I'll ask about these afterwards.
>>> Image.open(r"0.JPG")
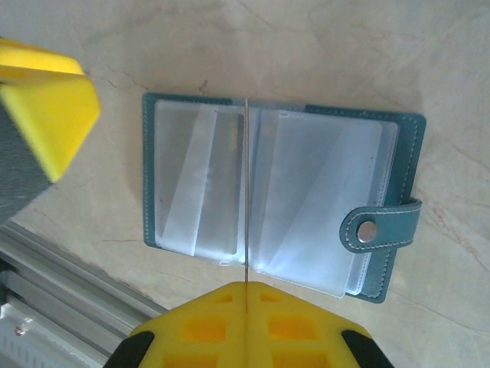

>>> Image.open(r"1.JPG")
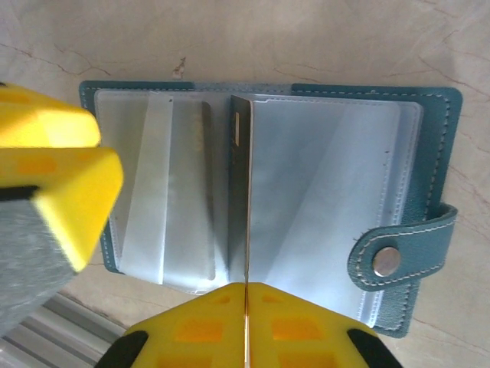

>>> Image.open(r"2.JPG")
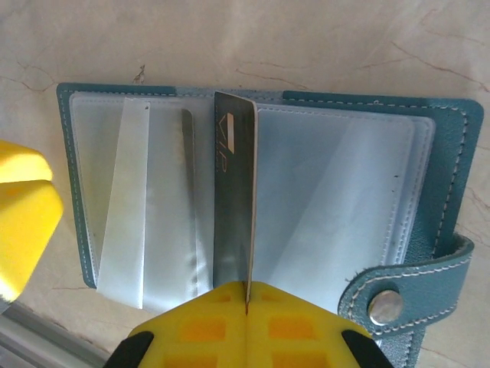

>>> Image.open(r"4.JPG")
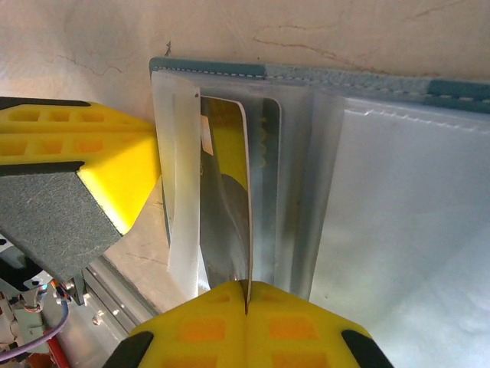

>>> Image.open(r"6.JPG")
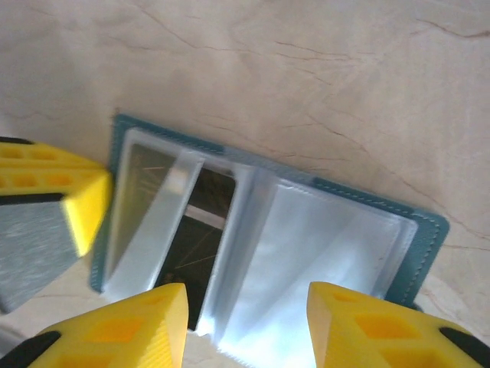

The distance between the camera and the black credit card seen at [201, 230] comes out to 143 mm.
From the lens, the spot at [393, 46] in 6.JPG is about 116 mm away.
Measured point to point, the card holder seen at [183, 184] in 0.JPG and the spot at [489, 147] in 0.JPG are 161 mm apart.
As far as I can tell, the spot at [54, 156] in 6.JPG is 144 mm from the camera.
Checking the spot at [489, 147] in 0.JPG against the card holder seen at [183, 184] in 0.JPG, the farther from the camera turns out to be the card holder seen at [183, 184] in 0.JPG.
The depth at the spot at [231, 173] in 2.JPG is 98 mm.
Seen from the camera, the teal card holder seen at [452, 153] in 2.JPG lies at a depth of 91 mm.
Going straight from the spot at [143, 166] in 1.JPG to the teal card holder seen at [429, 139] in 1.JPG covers 121 mm.
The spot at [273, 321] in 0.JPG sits 70 mm from the camera.
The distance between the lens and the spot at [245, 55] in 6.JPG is 130 mm.
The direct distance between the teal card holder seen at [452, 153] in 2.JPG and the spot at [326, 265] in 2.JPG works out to 54 mm.
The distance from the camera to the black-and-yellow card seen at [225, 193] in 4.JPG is 104 mm.
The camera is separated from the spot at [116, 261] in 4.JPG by 233 mm.
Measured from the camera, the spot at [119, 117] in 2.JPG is 125 mm away.
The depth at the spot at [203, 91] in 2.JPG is 115 mm.
